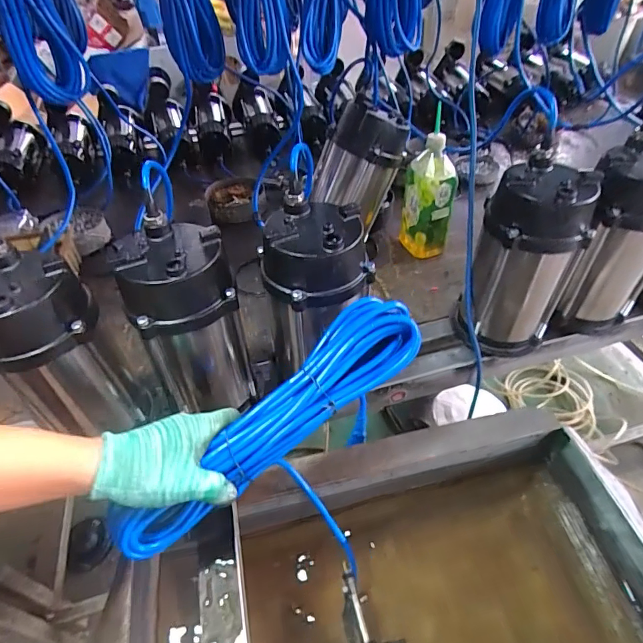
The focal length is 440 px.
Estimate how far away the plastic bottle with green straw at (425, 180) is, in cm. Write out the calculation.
Edges: (441, 101), (421, 259)
Real span: about 28.7 cm
Span in pixels = sqrt((441 - 421)^2 + (259 - 101)^2) = 159 px
Depth = focal length * real span / span in pixels = 440 * 28.7 / 159 = 79.4 cm
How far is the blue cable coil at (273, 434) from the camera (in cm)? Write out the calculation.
Edges: (127, 559), (410, 315)
Real span: about 38.0 cm
Span in pixels = sqrt((410 - 127)^2 + (559 - 315)^2) = 374 px
Depth = focal length * real span / span in pixels = 440 * 38.0 / 374 = 44.7 cm
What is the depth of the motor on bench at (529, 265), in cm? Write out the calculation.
Edges: (572, 167), (484, 352)
Real span: about 28.6 cm
Span in pixels = sqrt((572 - 484)^2 + (352 - 167)^2) = 205 px
Depth = focal length * real span / span in pixels = 440 * 28.6 / 205 = 61.4 cm
